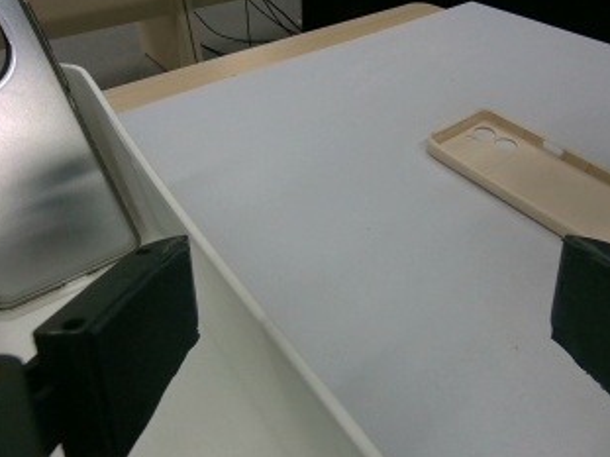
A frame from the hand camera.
What depth does the camera see the silver phone located at <18, 167> at in centimetres?
Around 23.0cm.
Find which of the spot at pixel <558, 308> and the spot at pixel <475, 165> lies farther from the camera.
The spot at pixel <475, 165>.
How far apart, point to point, are the silver phone located at <18, 167> and the spot at pixel <475, 165> in centimetres?
Around 29.6cm.
Depth of the spot at pixel <44, 12> from the viewer in centimetres?
Around 135.6cm.
In the actual world, the spot at pixel <71, 124> is how far from the spot at pixel <554, 199> in centimetres?
Around 30.9cm.
